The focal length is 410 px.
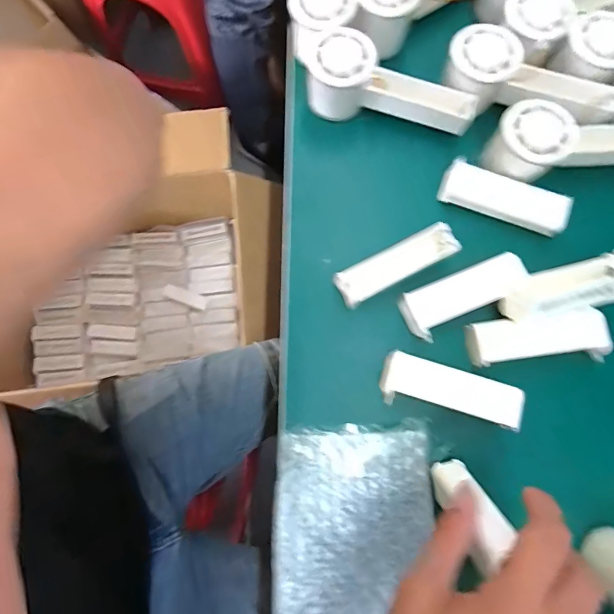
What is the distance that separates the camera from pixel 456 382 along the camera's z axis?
32.5 cm

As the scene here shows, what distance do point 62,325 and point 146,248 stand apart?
0.242 m

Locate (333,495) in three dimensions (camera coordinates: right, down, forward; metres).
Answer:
(0.020, 0.146, 0.328)

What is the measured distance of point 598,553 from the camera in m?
0.306

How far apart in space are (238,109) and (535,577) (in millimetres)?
1099

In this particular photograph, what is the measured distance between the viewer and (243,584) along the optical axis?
0.515m

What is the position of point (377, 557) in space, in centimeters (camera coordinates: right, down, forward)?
(5.3, 18.8, 32.1)

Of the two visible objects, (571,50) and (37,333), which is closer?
(571,50)

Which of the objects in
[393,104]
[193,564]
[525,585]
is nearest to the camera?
[525,585]

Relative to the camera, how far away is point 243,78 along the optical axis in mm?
950

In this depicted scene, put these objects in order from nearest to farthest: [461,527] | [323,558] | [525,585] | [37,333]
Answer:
[525,585] → [461,527] → [323,558] → [37,333]

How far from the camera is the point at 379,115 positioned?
379mm

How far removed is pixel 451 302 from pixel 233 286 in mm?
640

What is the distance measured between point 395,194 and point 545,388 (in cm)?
23.3

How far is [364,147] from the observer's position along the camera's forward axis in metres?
0.398

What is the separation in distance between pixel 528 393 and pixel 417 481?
14.6cm

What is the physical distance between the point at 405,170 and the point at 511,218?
0.109m

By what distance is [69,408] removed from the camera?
20.69 inches

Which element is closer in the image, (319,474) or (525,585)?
(525,585)

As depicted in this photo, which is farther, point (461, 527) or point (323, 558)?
point (323, 558)

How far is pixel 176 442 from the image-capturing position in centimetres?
52.2

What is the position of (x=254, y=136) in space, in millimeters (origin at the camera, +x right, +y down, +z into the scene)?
(-149, -480, 1109)

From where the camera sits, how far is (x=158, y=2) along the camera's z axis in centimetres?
85.4
